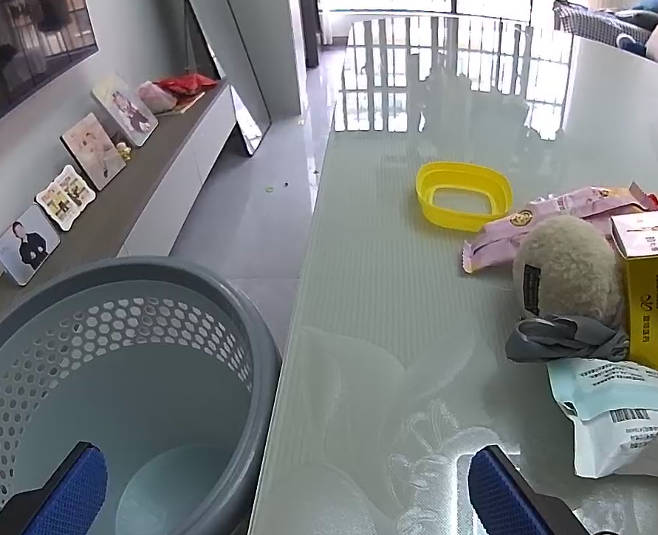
Who's farther from the camera here, the grey perforated bin @ 111,418 or the point at 415,437? the grey perforated bin @ 111,418
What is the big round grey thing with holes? A plastic basket or bin
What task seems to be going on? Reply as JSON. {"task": "clearing items off the table, possibly into the basket"}
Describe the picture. A two-jawed gripper hovers over a grey basket and a glossy table holding a yellow plastic tray, packages and a fuzzy item, with framed photos on a cabinet to the left.
